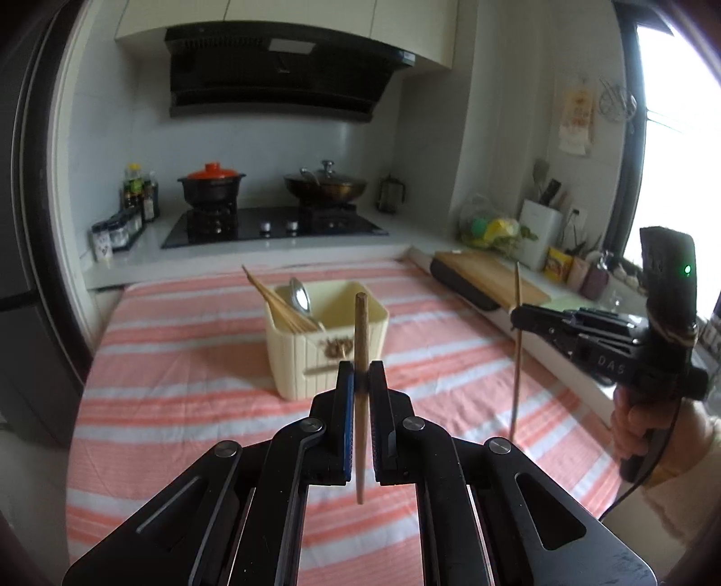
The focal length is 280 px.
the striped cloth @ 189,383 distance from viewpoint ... 0.359 metres.
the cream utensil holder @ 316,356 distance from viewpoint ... 0.347 metres.
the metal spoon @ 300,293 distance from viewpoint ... 0.403 metres.
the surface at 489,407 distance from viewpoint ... 0.401 metres.
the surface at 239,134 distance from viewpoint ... 0.953 metres.
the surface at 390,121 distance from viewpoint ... 1.187 metres.
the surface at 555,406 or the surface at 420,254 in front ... The surface at 555,406.
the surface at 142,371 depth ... 0.349 metres.
